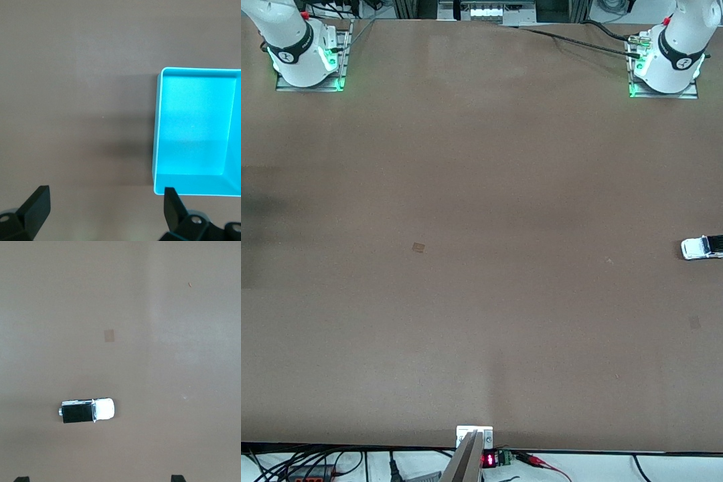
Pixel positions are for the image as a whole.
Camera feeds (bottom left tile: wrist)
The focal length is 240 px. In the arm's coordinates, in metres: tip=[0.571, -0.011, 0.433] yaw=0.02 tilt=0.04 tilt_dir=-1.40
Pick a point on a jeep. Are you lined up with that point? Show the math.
Jeep: at (87, 411)
Spot straight below the gripper: (112, 393)
Gap right in the image ≈ -0.057 m
Gap up in the image ≈ -0.035 m
Image right, in the arm's axes = (cos(yaw), sin(yaw)) = (cos(0.02), sin(0.02)) = (1.000, 0.020)
Image up, in the arm's axes = (-sin(yaw), cos(yaw)) = (-0.020, 1.000)
Move = gap right · image right + gap up · image up = -0.057 · (1.000, 0.020) + (-0.035) · (-0.020, 1.000) = (-0.056, -0.036) m
Target = tip + move = (0.571, -0.011) + (-0.056, -0.036) = (0.515, -0.047) m
Length of the move = √((-0.056)² + (-0.036)²) = 0.067 m
Lined up (within 0.02 m)? 0.067 ≥ 0.02, so no
